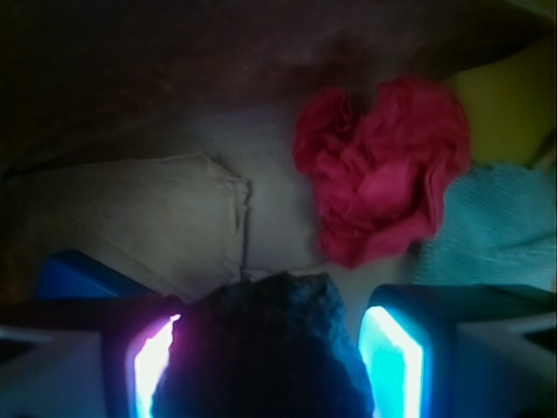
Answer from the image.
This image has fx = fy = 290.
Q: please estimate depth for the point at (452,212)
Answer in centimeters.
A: About 11.3 cm from the camera.
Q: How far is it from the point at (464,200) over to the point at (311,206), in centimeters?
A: 6.2 cm
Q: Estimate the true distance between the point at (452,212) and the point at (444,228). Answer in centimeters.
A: That's roughly 0.7 cm.
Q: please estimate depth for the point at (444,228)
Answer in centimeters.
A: 11.4 cm.
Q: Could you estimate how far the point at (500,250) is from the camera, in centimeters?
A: About 11.2 cm.
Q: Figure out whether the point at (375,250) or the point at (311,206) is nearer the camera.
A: Pretty sure it's the point at (375,250).
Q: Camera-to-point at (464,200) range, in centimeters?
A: About 11.2 cm from the camera.
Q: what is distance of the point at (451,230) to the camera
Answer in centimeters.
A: Looks like 11.3 cm.
